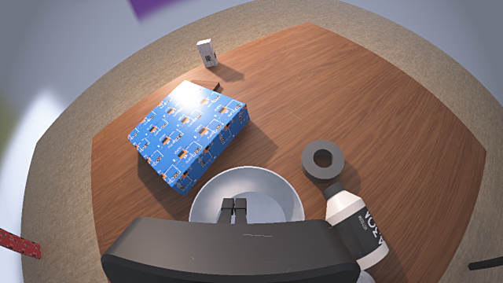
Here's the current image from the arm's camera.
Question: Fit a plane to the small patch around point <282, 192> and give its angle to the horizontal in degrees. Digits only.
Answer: 64

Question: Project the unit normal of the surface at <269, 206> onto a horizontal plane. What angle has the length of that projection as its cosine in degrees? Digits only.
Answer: 90

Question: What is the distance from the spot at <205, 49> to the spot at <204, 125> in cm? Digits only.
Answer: 25.6

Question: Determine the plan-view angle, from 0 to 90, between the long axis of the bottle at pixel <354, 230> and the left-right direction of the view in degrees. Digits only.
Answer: 69

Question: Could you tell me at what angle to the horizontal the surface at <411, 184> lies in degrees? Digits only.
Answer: 0

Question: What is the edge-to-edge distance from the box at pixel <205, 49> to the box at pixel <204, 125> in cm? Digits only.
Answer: 10.8

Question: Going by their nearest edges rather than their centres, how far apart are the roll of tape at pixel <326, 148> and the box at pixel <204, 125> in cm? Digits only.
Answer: 12.1

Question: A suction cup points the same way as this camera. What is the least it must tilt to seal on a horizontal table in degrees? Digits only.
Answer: 35

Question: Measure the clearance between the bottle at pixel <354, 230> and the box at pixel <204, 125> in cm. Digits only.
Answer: 17.6

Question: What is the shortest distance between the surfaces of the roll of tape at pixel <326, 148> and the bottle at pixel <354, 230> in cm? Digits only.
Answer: 1.4

